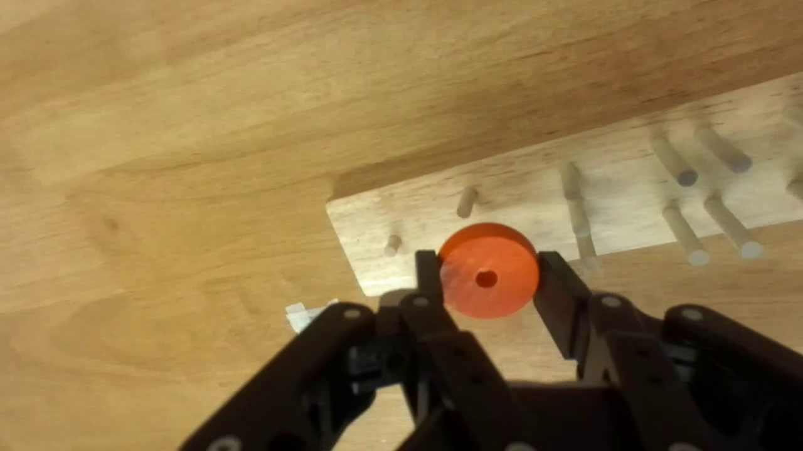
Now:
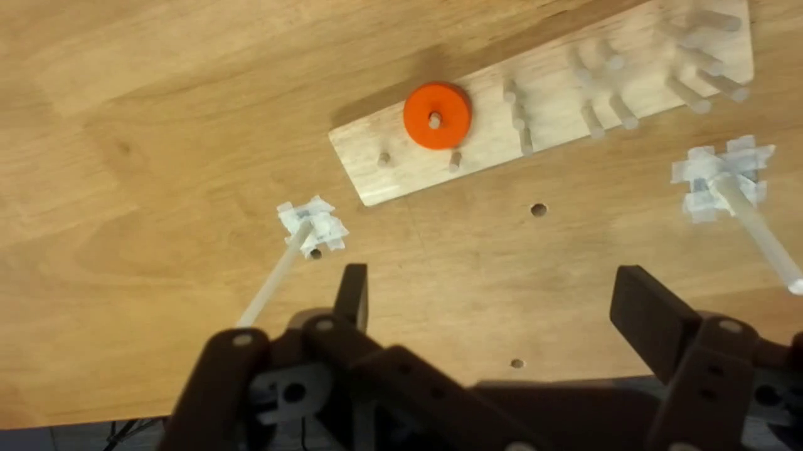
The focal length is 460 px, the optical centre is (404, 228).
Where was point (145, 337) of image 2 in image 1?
[124, 430]
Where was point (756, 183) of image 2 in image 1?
out of view
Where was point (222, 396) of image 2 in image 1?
on the gripper
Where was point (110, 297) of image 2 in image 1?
[87, 383]
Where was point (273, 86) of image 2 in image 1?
[291, 171]
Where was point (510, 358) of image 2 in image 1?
out of view
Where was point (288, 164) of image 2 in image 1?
[303, 260]
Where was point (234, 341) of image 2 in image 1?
on the gripper
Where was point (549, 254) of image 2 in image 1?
hidden
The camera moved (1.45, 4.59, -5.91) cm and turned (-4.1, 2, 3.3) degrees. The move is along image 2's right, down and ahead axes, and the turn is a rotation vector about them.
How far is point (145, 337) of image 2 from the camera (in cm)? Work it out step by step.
Match in image 1: (124, 430)
Lens distortion: small
Corrected for the turn = (124, 430) rotated by (4.1, -2, -3.3) degrees = (121, 412)
Parallax in y = 412 - 337 = 75 px
Pixels from centre = 412 - 228 = 184 px
Depth = (focal length * move down - pixels from centre * move ahead) / parallax = (460 * 4.59 - 184 * (-5.91)) / 75 = (2111.4 - (-1087.44)) / 75 = 3198.84 / 75 = 42.7 cm
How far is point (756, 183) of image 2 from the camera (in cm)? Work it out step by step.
Match in image 1: out of view, so can't triangulate
Depth: about 25.4 cm
